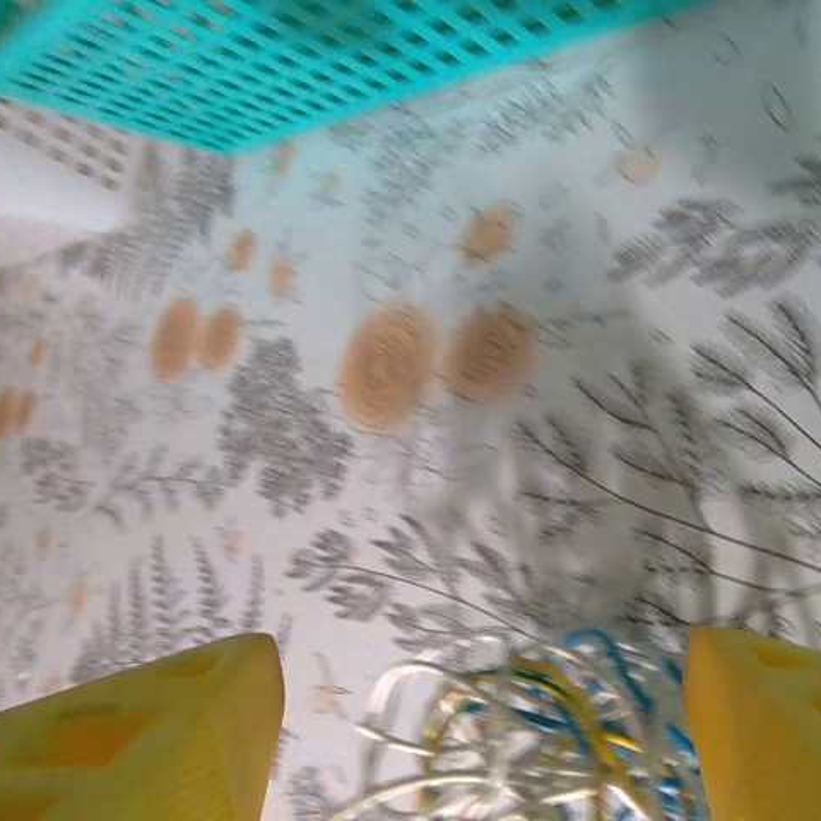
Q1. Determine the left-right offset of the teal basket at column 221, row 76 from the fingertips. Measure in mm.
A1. Left 83 mm

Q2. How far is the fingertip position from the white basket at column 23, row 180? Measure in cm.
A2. 33.3 cm

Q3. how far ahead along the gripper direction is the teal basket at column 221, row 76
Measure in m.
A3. 0.174 m

